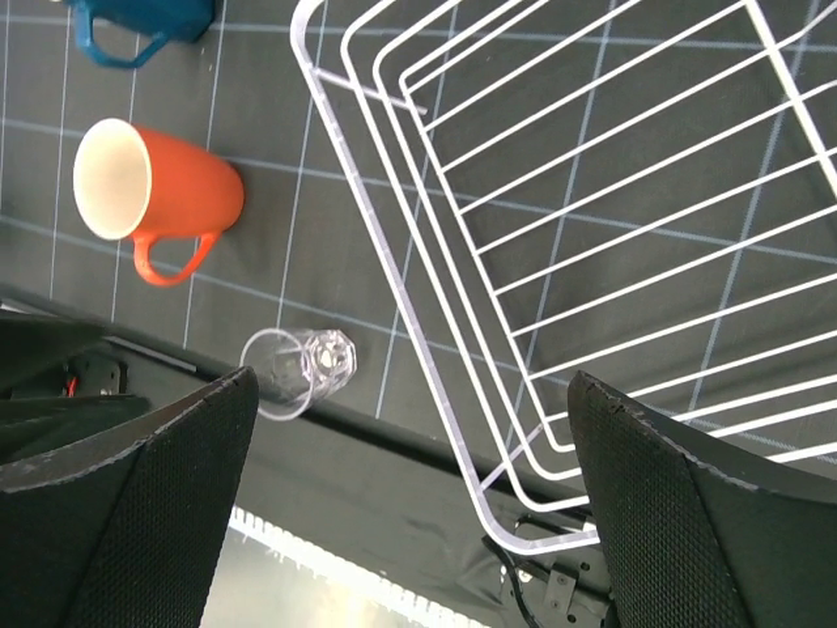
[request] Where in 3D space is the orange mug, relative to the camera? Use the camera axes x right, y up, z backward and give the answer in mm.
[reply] -183, 76, -346
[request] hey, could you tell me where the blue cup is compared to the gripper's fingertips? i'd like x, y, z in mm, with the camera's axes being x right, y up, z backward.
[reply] -199, 249, -250
